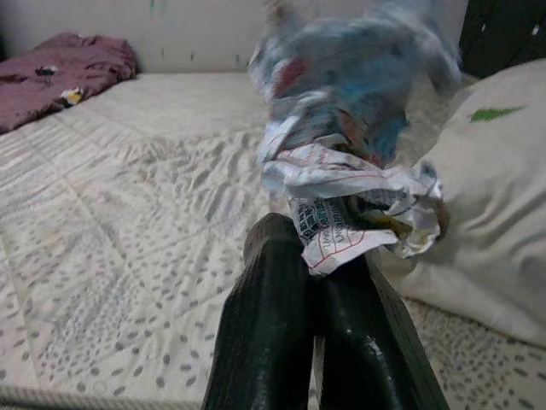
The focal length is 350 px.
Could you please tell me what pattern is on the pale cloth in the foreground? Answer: Small grey spots
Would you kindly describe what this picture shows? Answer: Two dark gripper fingers hold a crumpled, printed wrapper above a pale bed-like surface, with a whitish cushion on the right and a purplish cloth at the back left.
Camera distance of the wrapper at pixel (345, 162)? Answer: 76 mm
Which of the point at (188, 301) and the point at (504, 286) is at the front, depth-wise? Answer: the point at (504, 286)
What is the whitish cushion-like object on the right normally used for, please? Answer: Resting one's head
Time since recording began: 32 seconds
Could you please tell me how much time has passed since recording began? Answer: 32 seconds have passed since recording began.
